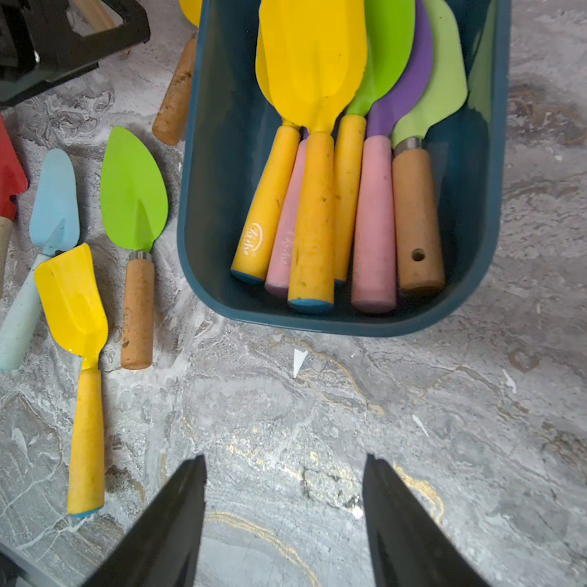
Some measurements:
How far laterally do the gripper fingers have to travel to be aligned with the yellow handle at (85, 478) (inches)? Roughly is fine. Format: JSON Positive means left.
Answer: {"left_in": 6}
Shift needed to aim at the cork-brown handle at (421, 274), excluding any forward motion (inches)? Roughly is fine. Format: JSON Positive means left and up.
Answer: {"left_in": -3, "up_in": 1}
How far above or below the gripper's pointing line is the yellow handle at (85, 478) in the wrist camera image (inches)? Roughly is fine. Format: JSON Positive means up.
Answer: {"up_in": -6}
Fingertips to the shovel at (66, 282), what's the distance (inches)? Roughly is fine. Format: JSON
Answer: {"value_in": 11}
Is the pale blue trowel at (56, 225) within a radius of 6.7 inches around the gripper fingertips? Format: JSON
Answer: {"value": false}
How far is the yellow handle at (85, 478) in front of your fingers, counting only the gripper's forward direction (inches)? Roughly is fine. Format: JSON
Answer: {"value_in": 4}
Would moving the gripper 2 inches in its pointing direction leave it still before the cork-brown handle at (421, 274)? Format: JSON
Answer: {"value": true}
